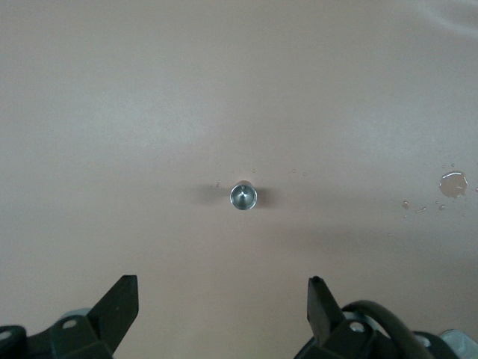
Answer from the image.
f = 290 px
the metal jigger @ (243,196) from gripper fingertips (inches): 17
